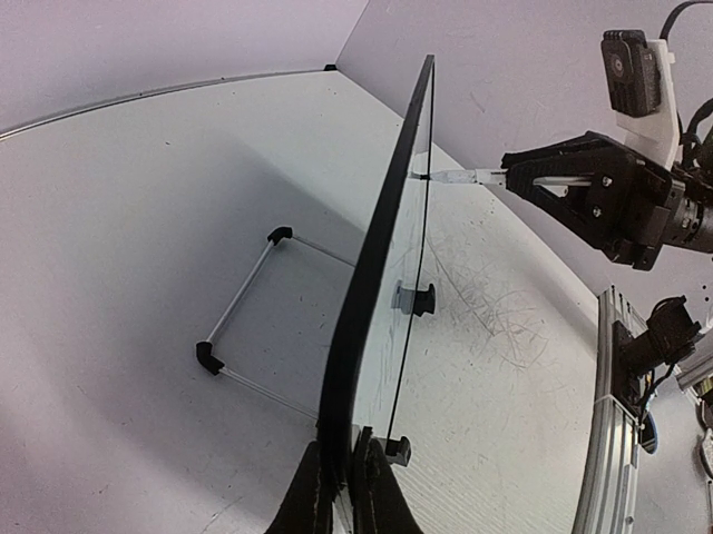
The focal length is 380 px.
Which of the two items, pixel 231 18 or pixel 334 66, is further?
pixel 334 66

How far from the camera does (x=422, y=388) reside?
324 mm

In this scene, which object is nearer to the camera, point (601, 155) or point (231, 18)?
point (601, 155)

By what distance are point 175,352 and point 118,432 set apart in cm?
7.3

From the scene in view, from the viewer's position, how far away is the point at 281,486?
0.220 meters

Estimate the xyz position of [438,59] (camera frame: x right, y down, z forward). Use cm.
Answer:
(17.9, -39.4, 66.0)

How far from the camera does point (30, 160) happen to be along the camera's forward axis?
280 mm

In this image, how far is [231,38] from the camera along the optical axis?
1.653 ft

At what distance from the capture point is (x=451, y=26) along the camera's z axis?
2.023ft

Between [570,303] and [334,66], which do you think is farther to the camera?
[334,66]

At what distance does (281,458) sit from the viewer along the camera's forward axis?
0.233 m

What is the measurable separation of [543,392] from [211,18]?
0.662 meters

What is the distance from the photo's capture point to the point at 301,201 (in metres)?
0.415

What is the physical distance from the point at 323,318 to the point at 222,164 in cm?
20.9

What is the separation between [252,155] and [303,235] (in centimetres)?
13.1

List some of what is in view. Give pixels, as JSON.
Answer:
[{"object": "marker", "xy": [457, 176]}]

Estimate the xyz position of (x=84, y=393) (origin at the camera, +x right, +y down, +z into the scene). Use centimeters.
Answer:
(-17.2, 8.7, 19.6)

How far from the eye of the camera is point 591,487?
319 mm
